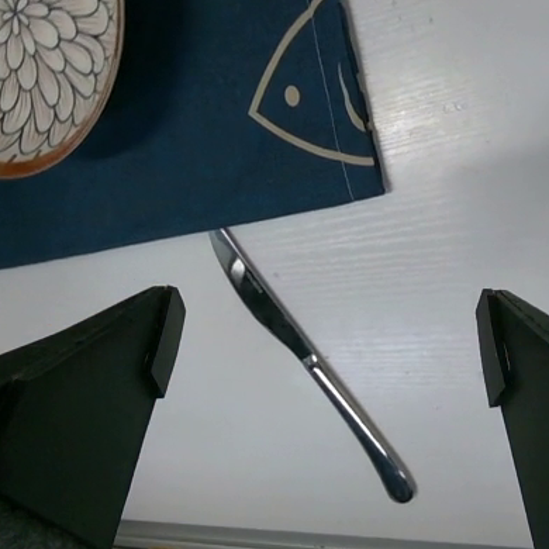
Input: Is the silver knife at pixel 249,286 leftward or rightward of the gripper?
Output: With respect to the fingers, the silver knife at pixel 249,286 is located on the left.
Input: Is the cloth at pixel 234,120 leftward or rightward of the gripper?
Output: With respect to the fingers, the cloth at pixel 234,120 is located on the left.
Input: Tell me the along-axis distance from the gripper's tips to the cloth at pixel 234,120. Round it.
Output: The approach-axis offset between the TCP and the cloth at pixel 234,120 is 19 centimetres.
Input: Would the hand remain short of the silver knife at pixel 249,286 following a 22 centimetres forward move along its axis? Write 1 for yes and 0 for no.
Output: 0
